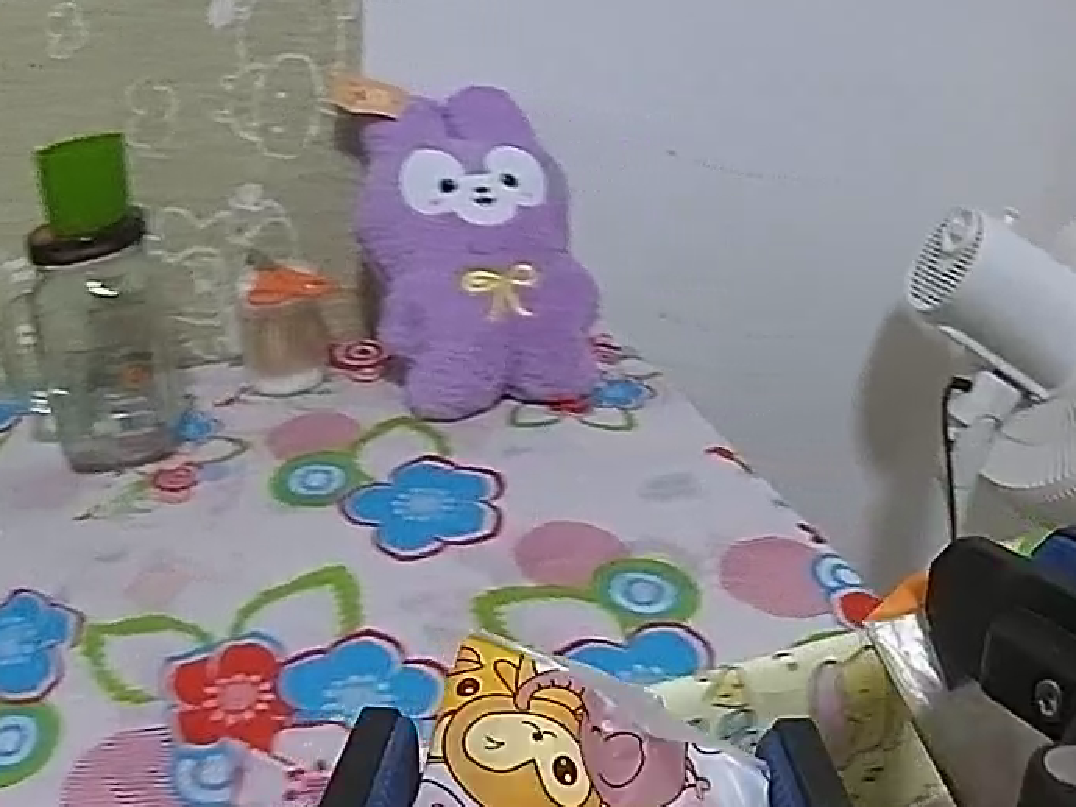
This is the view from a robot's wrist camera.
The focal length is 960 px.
Before I do anything, I need to know how wide the purple plush rabbit @ x=487, y=303 is. (in cm)
It's about 12.1 centimetres across.
camera to the purple plush rabbit @ x=487, y=303 distance pls
(in cm)
Approximately 55.5 centimetres.
